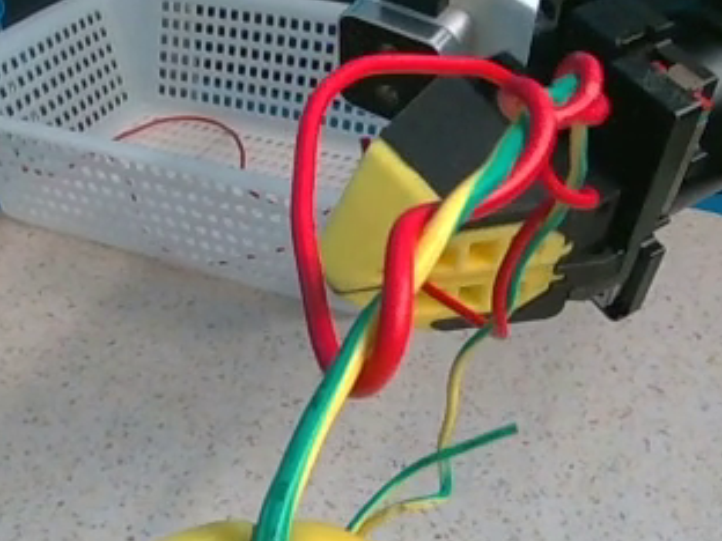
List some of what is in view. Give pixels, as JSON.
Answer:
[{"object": "green-yellow cable", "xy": [350, 371]}, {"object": "red cable", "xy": [306, 223]}]

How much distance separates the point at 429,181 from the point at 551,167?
3.2 cm

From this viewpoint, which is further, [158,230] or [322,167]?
[322,167]

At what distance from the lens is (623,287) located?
0.948 ft

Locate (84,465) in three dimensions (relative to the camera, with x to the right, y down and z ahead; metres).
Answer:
(-0.139, 0.098, 0.441)

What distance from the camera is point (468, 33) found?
0.300 meters

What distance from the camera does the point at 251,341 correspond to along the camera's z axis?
0.524m

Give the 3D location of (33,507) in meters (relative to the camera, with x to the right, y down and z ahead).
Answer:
(-0.157, 0.114, 0.419)

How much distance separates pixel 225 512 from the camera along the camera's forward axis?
1.393ft

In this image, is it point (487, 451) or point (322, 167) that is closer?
point (487, 451)

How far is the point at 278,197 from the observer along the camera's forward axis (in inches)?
18.48

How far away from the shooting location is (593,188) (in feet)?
0.790

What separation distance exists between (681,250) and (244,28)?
1.180ft

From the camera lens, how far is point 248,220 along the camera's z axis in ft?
1.655

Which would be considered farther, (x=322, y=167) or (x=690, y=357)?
(x=322, y=167)

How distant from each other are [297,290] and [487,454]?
151 millimetres

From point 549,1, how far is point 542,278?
0.254ft

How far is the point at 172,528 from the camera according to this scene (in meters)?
0.415
